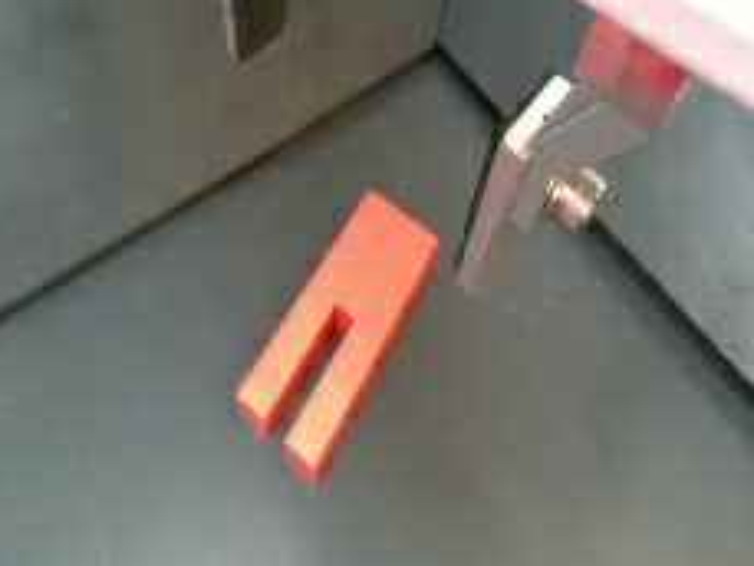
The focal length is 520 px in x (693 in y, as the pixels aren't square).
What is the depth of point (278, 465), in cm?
21.2
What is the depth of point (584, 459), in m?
0.21
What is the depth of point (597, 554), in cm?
19.7
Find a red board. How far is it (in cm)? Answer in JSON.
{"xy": [373, 274], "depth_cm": 23.4}
